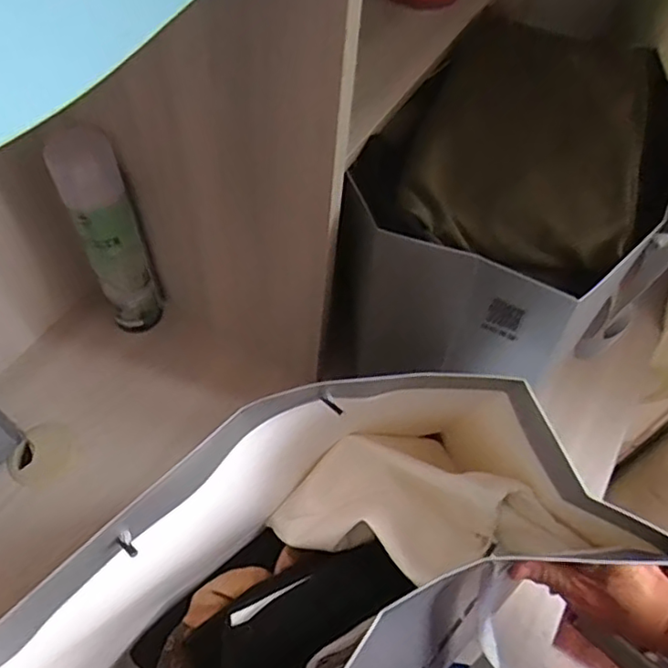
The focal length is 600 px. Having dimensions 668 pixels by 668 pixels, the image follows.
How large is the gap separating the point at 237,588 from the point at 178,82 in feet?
1.15

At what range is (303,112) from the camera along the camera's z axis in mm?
354

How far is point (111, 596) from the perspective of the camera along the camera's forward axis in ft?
1.42

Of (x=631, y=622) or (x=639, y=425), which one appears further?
(x=639, y=425)

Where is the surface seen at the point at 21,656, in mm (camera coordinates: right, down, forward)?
(-204, 210, 394)

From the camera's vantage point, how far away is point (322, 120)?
1.148 feet

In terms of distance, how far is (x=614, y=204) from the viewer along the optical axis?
0.42 metres

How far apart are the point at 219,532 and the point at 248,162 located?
276mm

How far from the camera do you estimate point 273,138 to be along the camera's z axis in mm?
383

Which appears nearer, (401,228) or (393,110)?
(401,228)

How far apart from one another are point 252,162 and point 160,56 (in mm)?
85

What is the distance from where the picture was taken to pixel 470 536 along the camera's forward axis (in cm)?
43.2

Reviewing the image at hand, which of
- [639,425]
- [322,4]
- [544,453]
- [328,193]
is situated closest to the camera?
[322,4]

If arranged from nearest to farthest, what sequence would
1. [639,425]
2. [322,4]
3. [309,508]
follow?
[322,4], [309,508], [639,425]

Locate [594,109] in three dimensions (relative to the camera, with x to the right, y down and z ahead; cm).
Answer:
(19.5, -16.9, 45.3)

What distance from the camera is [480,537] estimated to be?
1.415 ft

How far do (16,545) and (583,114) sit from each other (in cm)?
58.1

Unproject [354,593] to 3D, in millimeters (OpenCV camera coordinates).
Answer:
(15, 185, 430)

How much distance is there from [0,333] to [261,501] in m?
0.31

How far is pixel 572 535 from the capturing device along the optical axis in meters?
0.39

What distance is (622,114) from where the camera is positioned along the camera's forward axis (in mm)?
451

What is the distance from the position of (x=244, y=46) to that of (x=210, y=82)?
0.04 metres
